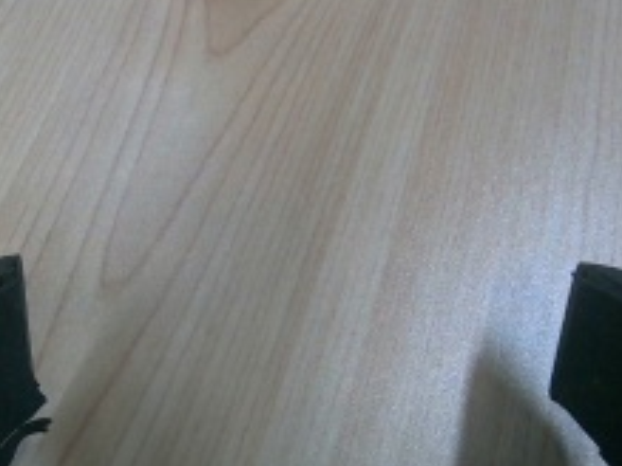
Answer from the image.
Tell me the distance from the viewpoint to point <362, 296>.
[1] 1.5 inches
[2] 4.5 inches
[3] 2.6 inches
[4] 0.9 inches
[2] 4.5 inches
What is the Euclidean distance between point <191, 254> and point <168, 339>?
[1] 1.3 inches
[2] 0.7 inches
[2] 0.7 inches
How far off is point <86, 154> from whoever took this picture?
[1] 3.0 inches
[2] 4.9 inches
[2] 4.9 inches
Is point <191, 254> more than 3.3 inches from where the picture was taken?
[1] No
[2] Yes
[2] Yes
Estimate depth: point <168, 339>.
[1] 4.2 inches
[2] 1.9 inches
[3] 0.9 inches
[1] 4.2 inches
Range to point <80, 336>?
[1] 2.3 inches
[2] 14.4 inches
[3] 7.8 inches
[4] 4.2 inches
[4] 4.2 inches
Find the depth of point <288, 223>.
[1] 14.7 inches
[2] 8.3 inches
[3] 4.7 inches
[3] 4.7 inches
